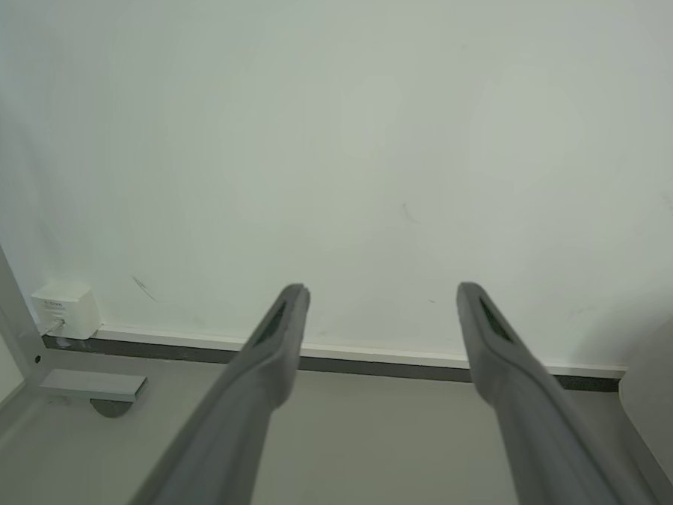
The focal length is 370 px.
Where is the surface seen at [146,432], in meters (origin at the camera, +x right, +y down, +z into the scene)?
(-0.327, 0.310, 0.643)

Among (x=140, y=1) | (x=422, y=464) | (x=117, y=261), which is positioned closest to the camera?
(x=140, y=1)

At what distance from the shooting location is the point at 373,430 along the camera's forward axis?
2.156 ft

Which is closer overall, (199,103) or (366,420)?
(199,103)

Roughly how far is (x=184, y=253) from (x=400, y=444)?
0.516 meters

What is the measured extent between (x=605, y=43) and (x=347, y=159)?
0.393 m

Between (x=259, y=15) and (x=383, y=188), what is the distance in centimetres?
29.1

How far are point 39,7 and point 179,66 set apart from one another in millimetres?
203

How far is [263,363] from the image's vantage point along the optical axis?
84mm

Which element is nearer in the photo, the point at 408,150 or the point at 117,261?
the point at 408,150

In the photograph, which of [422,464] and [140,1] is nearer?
[140,1]

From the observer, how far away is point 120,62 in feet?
1.790

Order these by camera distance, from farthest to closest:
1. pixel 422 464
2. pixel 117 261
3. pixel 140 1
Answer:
pixel 117 261
pixel 422 464
pixel 140 1

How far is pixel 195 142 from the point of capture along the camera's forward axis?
23.06 inches

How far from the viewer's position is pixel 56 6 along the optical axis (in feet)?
1.712

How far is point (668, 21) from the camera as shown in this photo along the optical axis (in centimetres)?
43.7

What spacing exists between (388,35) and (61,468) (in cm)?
81.2

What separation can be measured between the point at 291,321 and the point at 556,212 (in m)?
0.614

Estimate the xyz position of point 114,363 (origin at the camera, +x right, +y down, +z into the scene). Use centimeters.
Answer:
(-45.2, 22.7, 77.0)

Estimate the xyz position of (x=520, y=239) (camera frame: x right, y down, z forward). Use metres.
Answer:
(0.316, -0.024, 0.600)

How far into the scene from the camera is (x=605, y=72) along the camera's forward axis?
47.5 centimetres

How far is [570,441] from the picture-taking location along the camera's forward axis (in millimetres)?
58

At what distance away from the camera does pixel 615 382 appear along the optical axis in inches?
28.05
